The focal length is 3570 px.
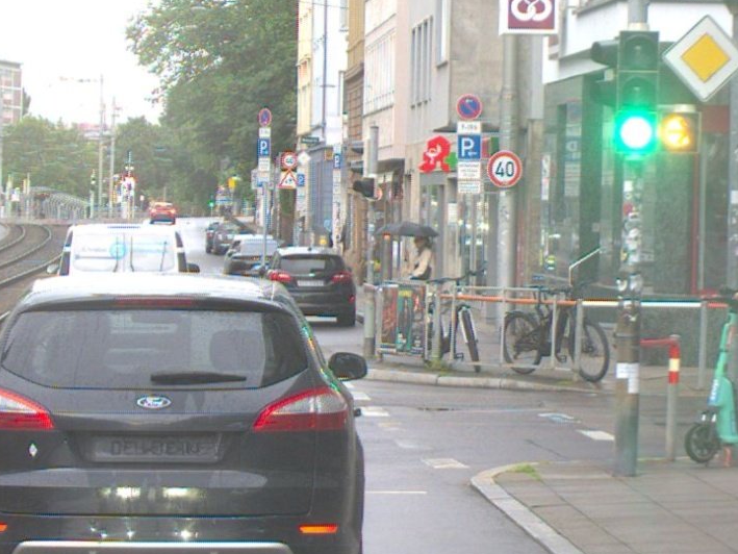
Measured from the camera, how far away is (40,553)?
46.1ft

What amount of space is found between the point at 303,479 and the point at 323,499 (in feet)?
0.37

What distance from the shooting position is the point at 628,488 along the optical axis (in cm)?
2306

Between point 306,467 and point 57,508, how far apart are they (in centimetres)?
101

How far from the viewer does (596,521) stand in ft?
67.7

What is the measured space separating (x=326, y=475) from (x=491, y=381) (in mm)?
27650

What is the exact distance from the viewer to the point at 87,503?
14.0m

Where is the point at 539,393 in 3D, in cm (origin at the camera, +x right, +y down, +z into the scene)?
(188, 127, 3955)

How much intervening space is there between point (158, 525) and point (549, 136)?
45.2 m

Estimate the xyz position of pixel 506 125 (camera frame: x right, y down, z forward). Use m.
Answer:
(2.27, -2.49, 59.29)

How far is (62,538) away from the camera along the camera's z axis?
46.1 feet

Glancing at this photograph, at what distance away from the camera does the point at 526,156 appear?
5903cm

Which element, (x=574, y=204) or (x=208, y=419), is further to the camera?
(x=574, y=204)

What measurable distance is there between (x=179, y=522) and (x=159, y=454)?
28 cm

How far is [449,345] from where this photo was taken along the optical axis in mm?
43908

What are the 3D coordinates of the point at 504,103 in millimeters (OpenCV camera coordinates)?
(2235, -2855, 59209)

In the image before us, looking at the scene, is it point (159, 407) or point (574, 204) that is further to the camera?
point (574, 204)

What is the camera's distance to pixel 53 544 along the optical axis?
14.1 metres

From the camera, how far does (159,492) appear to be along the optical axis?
14.1 m

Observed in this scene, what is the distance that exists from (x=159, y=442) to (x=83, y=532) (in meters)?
0.47
